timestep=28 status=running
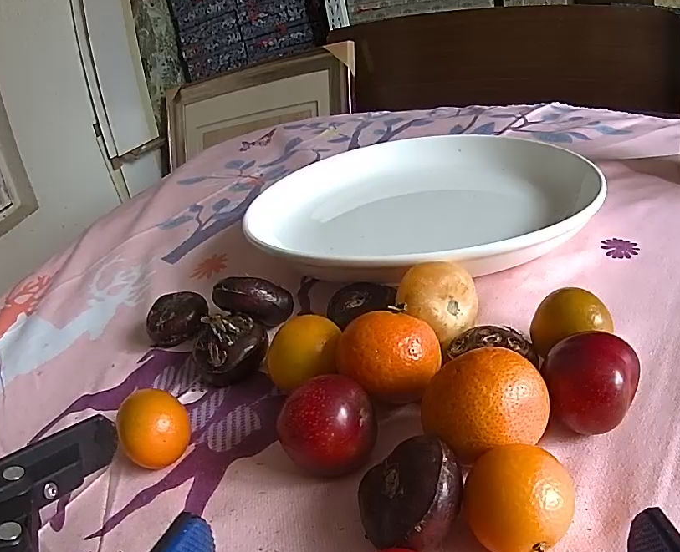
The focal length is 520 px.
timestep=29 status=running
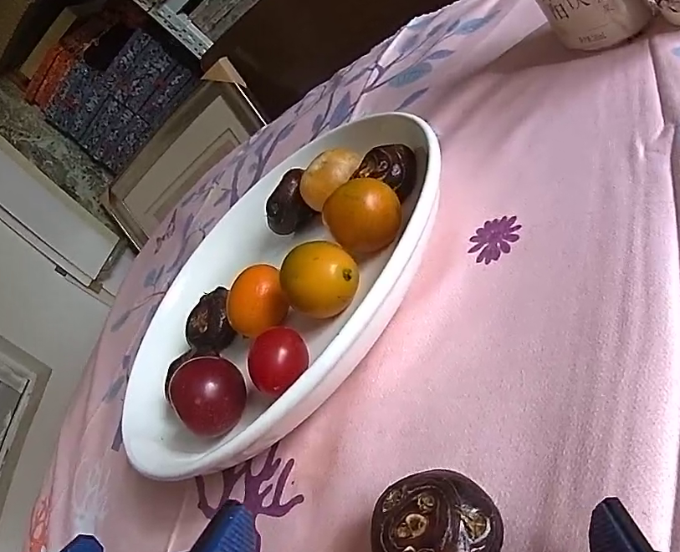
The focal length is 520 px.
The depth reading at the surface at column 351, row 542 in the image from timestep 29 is 17.1 cm.
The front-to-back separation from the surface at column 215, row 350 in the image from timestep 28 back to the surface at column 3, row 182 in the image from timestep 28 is 97.7 cm.
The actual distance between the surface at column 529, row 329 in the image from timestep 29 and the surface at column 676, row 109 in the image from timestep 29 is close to 12.3 cm.
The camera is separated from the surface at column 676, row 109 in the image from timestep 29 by 18.2 cm.
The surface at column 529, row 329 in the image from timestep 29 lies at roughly 17.4 cm from the camera.
